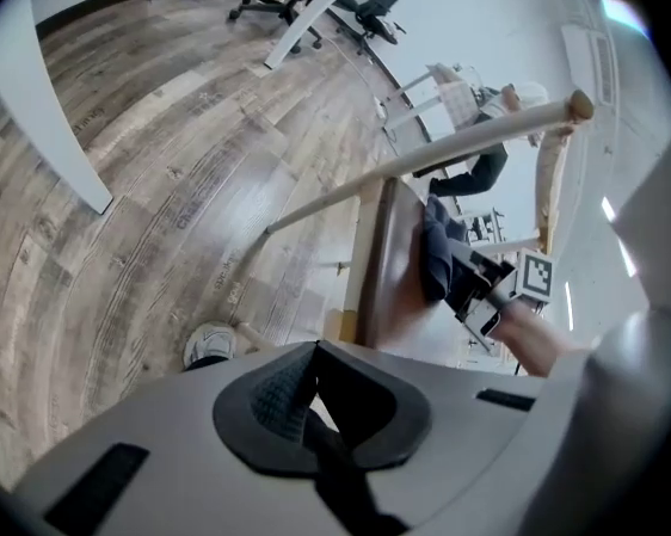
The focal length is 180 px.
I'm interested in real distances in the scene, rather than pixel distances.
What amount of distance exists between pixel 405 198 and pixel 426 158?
0.205 feet

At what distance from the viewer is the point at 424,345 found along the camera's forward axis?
0.805ft

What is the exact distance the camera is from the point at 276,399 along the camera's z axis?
71mm

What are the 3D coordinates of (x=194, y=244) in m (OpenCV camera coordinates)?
(-0.352, -0.057, 0.369)

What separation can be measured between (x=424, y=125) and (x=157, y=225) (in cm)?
378.2

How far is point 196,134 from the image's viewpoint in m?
0.352

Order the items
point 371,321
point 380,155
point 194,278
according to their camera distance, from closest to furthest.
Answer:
point 371,321, point 194,278, point 380,155

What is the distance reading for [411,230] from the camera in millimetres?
239

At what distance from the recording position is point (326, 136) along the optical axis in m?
0.750

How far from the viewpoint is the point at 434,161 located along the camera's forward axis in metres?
0.199

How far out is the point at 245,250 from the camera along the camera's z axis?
0.468 m

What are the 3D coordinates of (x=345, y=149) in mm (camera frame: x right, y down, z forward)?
(65, -623, 847)

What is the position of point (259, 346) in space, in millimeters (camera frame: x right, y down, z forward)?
(-149, 161, 328)

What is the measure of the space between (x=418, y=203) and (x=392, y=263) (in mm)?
143

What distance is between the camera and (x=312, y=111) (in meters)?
0.693

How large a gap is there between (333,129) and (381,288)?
0.964m

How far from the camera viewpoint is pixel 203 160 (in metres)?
0.376

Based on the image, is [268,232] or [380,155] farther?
[380,155]

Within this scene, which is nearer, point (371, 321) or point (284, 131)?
point (371, 321)

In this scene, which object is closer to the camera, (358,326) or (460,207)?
(358,326)

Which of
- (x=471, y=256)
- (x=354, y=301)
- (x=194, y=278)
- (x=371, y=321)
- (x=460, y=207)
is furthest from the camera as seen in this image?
(x=460, y=207)

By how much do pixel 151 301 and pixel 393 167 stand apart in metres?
0.553

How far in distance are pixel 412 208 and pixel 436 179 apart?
4.870 ft
